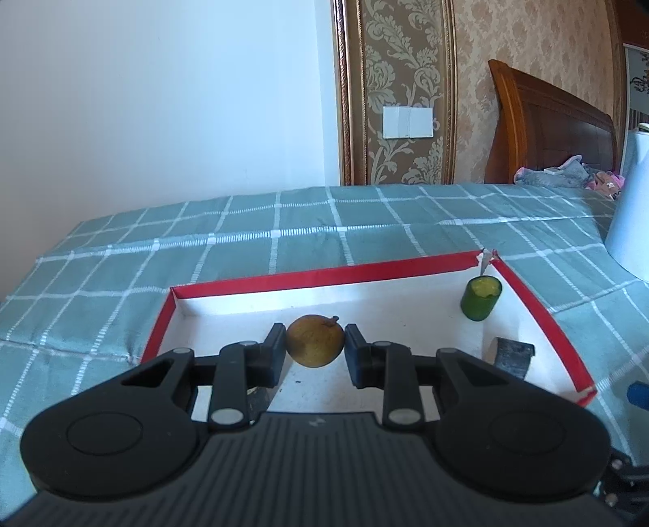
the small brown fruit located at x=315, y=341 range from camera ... 13.3 cm.
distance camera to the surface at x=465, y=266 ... 28.3 cm.
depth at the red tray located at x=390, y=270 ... 27.6 cm.
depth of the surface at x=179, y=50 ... 55.2 cm.
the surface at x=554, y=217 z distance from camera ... 43.2 cm.
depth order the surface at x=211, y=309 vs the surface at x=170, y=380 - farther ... The surface at x=211, y=309.
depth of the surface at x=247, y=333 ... 25.1 cm.
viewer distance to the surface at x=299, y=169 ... 80.8 cm.
